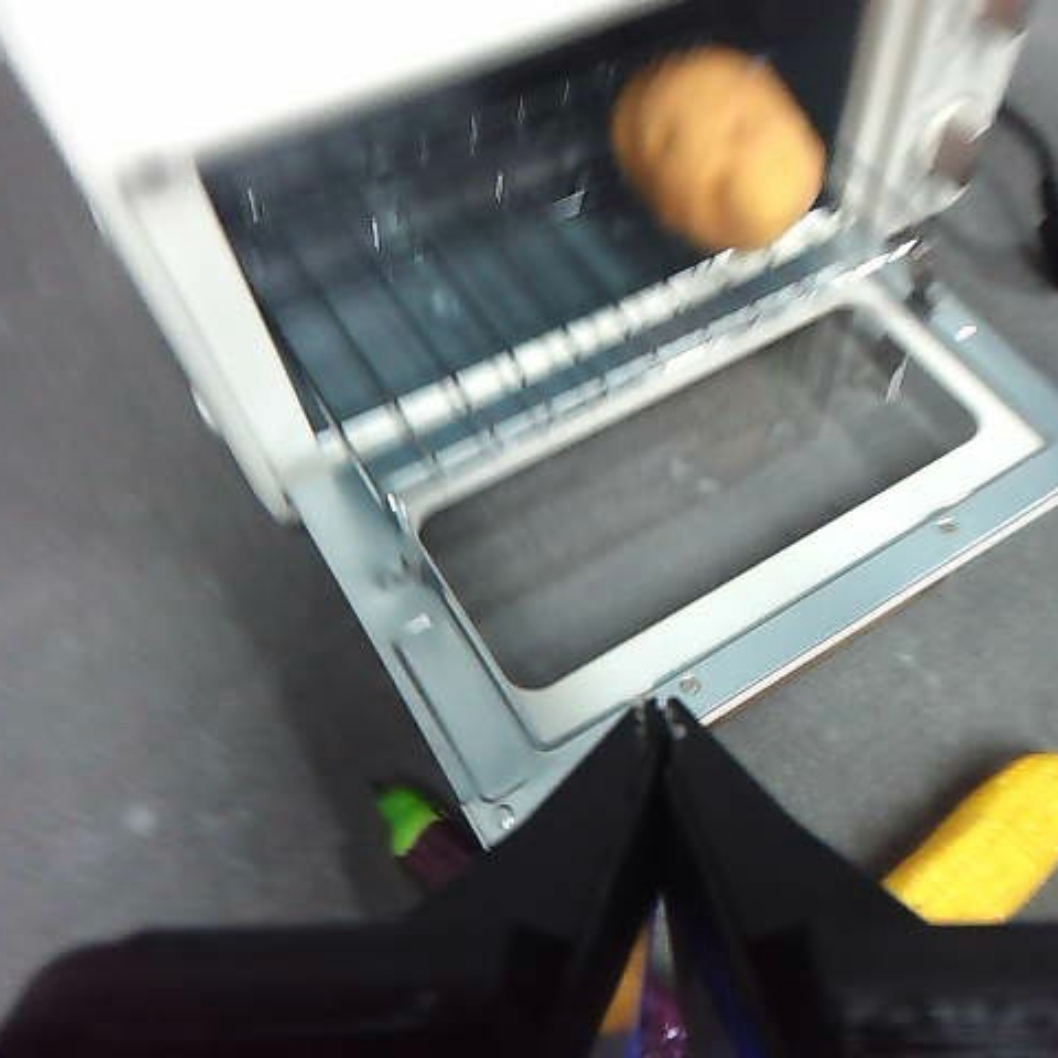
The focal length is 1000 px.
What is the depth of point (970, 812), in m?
0.338
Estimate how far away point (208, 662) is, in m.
0.388
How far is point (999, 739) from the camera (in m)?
0.384
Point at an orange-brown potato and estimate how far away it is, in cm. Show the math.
Location: (717, 144)
Edge pixels: (657, 61), (779, 235)
Size in pixels = √((779 − 657)² + (235 − 61)²) = 213 px
Actual size ≈ 8.4 cm
Distance from the camera = focal length × actual size / size in pixels = 1000 × 8.4 / 213 = 39.4 cm
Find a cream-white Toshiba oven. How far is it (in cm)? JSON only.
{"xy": [600, 463], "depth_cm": 44.7}
